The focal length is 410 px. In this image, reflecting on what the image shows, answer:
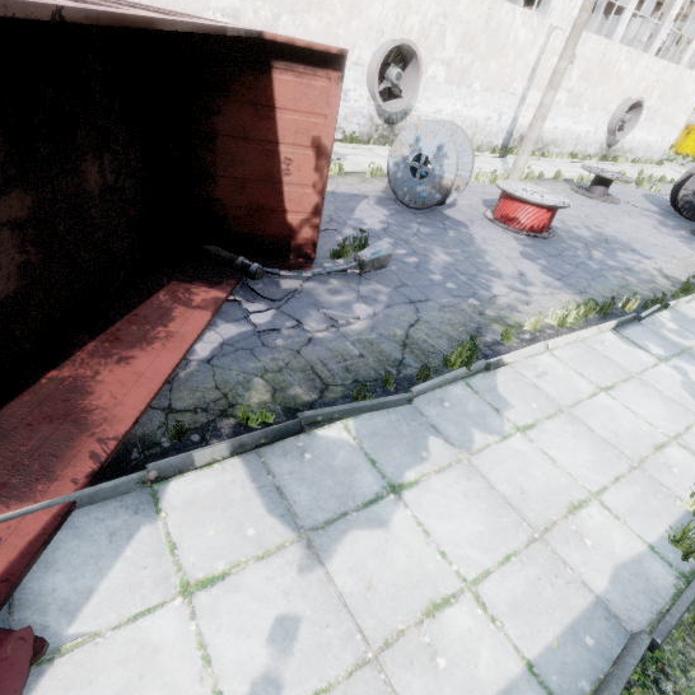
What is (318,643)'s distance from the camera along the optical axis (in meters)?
2.75

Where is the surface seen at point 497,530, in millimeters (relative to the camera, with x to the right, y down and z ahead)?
(1409, 1732, 3798)

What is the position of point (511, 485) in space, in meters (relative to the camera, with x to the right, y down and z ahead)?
(1.71, 1.46, 4.24)

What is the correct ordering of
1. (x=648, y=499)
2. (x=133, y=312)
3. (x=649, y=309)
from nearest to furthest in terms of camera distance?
(x=648, y=499)
(x=133, y=312)
(x=649, y=309)

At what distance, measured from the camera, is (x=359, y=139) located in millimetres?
16623

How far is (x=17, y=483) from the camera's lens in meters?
3.10

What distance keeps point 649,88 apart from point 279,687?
3448cm

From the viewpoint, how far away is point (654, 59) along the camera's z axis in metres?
24.4

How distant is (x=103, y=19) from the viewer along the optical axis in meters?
2.43

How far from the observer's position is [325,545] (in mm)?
3337

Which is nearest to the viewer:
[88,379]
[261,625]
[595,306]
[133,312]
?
[261,625]

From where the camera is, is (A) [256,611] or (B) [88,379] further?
(B) [88,379]

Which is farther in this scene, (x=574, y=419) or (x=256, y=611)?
(x=574, y=419)

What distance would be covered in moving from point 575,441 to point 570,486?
33.4 inches

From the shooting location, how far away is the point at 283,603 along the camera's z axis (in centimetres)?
291

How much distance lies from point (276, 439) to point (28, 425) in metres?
2.22

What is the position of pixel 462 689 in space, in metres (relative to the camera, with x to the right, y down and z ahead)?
(0.80, 2.37, 2.71)

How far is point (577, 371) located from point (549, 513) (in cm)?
307

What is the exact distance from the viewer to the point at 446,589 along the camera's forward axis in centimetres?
324

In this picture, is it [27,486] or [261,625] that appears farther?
[27,486]

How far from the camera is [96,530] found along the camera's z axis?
301 cm

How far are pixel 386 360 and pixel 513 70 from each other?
1988cm

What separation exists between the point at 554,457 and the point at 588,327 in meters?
3.58
